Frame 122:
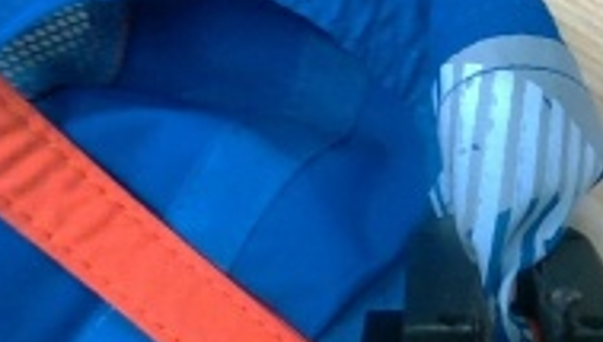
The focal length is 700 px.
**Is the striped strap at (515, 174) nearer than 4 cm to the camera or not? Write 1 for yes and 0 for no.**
0

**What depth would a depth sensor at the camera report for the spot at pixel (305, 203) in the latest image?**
Relative to the camera, the spot at pixel (305, 203) in the latest image sits at a depth of 9.9 cm.

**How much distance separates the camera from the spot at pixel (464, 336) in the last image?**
The depth at the spot at pixel (464, 336) in the last image is 7.2 cm.

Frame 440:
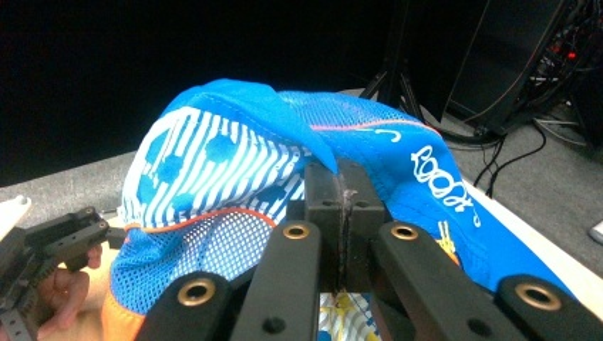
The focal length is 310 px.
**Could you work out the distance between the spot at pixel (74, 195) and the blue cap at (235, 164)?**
The direct distance between the spot at pixel (74, 195) and the blue cap at (235, 164) works out to 133.0 cm.

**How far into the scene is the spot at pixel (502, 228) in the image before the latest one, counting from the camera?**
The spot at pixel (502, 228) in the image before the latest one lies at roughly 8.8 cm from the camera.

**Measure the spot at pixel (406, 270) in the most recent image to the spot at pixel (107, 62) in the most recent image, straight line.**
The distance of the spot at pixel (406, 270) in the most recent image from the spot at pixel (107, 62) in the most recent image is about 117.5 cm.

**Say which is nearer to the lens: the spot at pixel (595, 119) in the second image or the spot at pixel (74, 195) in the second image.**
Between the spot at pixel (74, 195) in the second image and the spot at pixel (595, 119) in the second image, the nearer to the camera turns out to be the spot at pixel (74, 195) in the second image.

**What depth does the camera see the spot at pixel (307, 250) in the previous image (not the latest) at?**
The range from the camera to the spot at pixel (307, 250) in the previous image (not the latest) is 9.7 cm.

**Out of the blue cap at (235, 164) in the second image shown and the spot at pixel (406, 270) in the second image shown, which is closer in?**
Looking at the blue cap at (235, 164) in the second image shown and the spot at pixel (406, 270) in the second image shown, the camera sits closer to the spot at pixel (406, 270) in the second image shown.

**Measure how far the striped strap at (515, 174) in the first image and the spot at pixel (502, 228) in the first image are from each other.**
In the real scene, the striped strap at (515, 174) in the first image and the spot at pixel (502, 228) in the first image are separated by 0.7 cm, point to point.

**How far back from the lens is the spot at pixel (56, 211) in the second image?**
Along the camera's viewing axis, the spot at pixel (56, 211) in the second image is 111.5 cm out.

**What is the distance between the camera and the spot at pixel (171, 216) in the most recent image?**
Seen from the camera, the spot at pixel (171, 216) in the most recent image lies at a depth of 12.0 cm.

